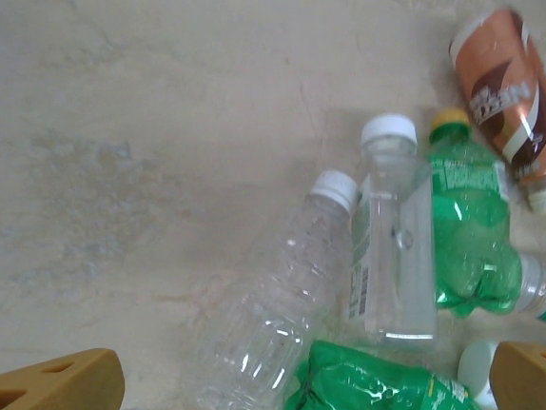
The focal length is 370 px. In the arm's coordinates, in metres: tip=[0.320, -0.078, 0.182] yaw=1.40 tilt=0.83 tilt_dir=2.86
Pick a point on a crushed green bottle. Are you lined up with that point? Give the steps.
Crushed green bottle: pixel (380, 409)
Spot straight below the gripper: (276, 365)
Error right in the image ~ 0.060 m
Error up in the image ~ -0.022 m
Image right, in the arm's axes = (cos(yaw), sin(yaw)) = (cos(1.40), sin(1.40)) = (0.170, 0.985)
Image up, in the arm's axes = (-sin(yaw), cos(yaw)) = (-0.985, 0.170)
Move = error right * image right + error up * image up = 0.060 * (0.170, 0.985) + (-0.022) * (-0.985, 0.170) = (0.032, 0.055) m
Goal = tip + move = (0.320, -0.078) + (0.032, 0.055) = (0.352, -0.023) m
Distance to move = sqrt(0.032**2 + 0.055**2) = 0.064 m
Lined up (within 0.02 m)? 0.064 >= 0.02, so no
